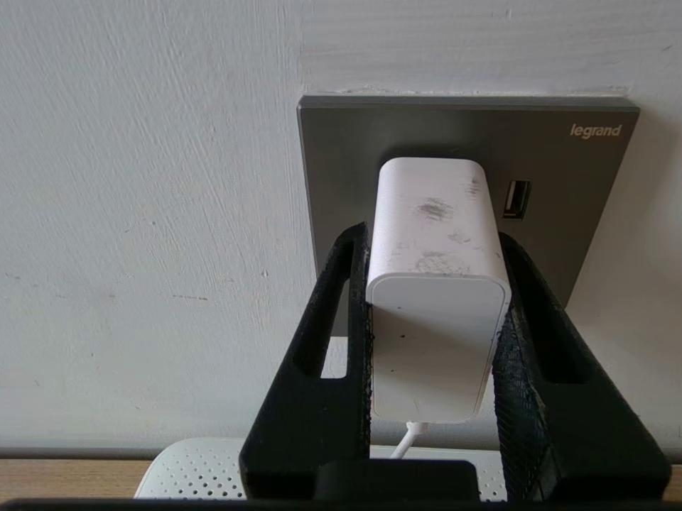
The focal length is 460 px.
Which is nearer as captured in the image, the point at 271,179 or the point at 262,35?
the point at 262,35

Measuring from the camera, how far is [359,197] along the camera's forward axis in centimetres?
13.0

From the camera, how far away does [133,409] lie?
0.23 metres

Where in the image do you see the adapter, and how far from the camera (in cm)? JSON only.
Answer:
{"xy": [437, 284], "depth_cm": 9.2}

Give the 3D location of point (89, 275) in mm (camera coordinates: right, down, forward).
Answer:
(-89, 7, 173)

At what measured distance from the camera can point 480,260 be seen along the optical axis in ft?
0.30

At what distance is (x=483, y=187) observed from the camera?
11.1 cm

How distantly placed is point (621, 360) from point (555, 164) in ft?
0.36

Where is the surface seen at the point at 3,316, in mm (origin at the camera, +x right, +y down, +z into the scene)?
(-130, 24, 192)

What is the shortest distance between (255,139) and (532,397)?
98 millimetres

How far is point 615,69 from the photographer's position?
4.30 inches

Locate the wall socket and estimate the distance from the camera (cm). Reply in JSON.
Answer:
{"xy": [570, 213], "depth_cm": 12.8}

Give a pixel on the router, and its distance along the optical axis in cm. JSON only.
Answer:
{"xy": [193, 471], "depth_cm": 20.4}

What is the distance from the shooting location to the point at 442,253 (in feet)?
0.31

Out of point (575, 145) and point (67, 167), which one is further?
point (67, 167)

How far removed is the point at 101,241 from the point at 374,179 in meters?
0.10

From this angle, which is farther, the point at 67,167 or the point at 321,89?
the point at 67,167

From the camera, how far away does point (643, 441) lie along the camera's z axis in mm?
65

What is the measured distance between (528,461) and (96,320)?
0.17 meters

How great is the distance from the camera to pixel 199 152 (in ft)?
0.45
